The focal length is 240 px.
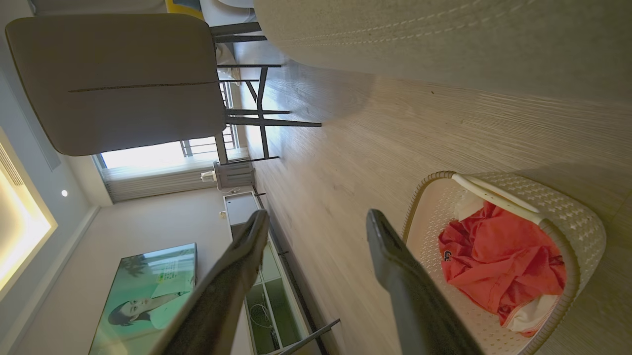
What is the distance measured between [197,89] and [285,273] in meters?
1.650

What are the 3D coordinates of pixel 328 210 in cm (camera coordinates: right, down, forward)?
(6.9, 17.5, 124.6)

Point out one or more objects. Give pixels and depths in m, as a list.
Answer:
- television (147, 291): 2.188 m

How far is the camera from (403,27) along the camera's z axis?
163 millimetres

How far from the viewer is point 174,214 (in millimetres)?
3292

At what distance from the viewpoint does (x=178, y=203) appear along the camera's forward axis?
139.15 inches

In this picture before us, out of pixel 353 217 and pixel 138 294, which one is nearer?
pixel 353 217

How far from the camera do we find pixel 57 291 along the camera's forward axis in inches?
87.24

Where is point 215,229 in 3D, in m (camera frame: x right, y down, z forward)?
(-1.248, 0.666, 3.028)

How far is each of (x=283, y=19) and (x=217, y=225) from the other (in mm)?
3147

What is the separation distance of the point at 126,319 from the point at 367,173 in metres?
2.390

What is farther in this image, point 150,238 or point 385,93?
point 150,238

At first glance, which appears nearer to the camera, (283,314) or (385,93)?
(385,93)

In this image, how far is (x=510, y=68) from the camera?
14.0 centimetres

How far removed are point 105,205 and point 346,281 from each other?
3938 millimetres

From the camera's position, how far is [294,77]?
1388 millimetres

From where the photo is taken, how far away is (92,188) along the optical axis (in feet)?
10.929

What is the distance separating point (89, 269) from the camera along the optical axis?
2.462 meters
